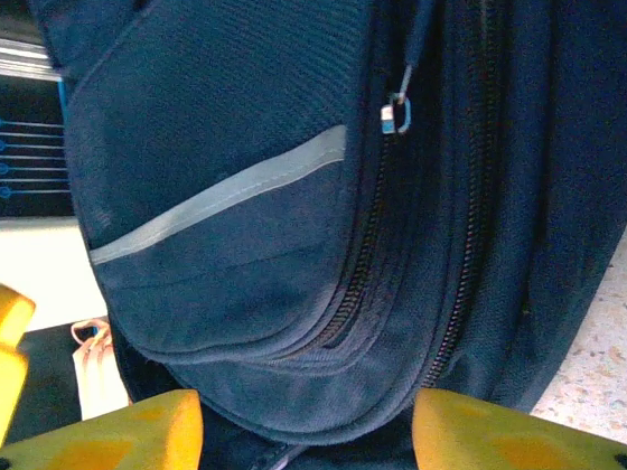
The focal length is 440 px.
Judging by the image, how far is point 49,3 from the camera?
0.820ft

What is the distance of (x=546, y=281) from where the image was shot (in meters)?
0.13

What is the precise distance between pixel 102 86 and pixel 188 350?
14.8 centimetres

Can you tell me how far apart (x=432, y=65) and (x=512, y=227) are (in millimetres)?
49

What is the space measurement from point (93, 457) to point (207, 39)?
0.445 ft

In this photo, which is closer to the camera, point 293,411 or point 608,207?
point 608,207

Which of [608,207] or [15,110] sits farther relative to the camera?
[15,110]

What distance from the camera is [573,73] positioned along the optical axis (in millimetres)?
119

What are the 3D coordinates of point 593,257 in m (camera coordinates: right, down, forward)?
(0.078, 0.006, 0.123)

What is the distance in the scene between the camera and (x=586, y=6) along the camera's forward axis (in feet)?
0.39

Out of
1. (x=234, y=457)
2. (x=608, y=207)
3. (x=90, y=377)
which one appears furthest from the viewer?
(x=90, y=377)

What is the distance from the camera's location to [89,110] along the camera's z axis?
23.8 centimetres

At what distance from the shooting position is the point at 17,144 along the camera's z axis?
0.67 metres

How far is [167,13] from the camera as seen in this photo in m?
0.17

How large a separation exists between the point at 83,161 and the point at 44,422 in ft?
1.91

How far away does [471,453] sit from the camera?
64 mm

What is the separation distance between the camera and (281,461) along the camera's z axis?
0.511 ft

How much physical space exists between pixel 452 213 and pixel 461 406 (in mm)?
57

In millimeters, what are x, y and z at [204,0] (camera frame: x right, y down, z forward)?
(-38, -82, 153)

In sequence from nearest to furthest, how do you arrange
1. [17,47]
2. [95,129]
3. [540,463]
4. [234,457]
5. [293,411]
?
[540,463], [293,411], [234,457], [95,129], [17,47]

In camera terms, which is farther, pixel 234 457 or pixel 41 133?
pixel 41 133

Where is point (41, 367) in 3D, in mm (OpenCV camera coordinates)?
(-416, 203, 647)

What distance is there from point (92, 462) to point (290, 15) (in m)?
0.12
